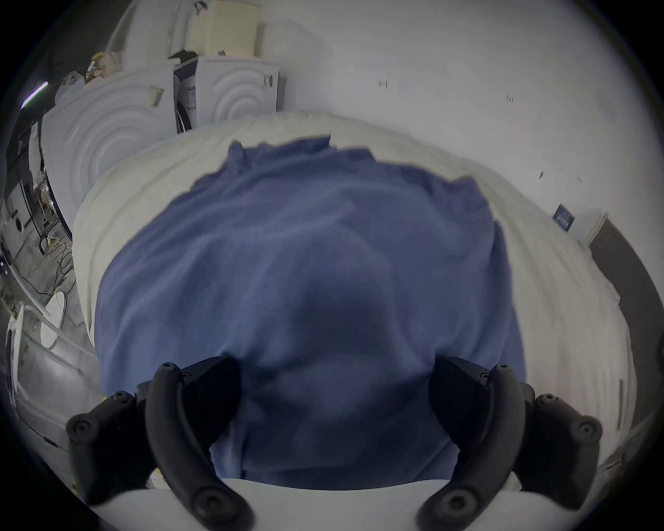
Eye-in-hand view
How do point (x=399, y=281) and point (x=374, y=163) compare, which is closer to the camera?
point (x=399, y=281)
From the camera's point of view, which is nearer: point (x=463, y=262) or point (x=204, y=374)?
The closer one is point (x=204, y=374).
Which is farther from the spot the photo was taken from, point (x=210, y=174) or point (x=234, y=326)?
That's point (x=210, y=174).
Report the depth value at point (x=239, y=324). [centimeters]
About 11.6 centimetres.
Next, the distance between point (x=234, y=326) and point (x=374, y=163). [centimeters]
27.7 centimetres or so.
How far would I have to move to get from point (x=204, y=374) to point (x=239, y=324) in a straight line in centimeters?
4.2 centimetres
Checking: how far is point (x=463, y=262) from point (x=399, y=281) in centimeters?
That's roughly 9.0 centimetres.
